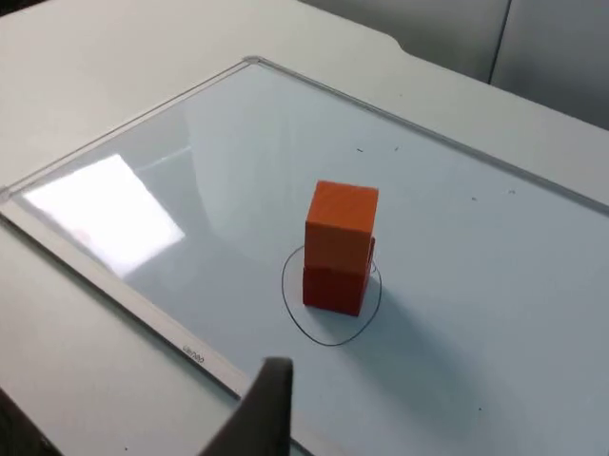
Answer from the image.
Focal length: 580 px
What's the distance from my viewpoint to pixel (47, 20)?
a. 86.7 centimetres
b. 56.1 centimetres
a
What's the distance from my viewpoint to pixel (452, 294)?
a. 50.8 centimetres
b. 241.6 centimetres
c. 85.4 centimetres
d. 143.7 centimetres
a
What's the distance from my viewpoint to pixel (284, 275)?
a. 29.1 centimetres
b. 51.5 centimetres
b
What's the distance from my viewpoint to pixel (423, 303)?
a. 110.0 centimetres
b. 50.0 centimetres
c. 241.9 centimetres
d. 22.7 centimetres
b
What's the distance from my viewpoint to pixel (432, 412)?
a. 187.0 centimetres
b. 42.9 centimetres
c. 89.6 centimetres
b
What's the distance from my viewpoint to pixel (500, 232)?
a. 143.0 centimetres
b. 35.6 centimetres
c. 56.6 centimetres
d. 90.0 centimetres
c
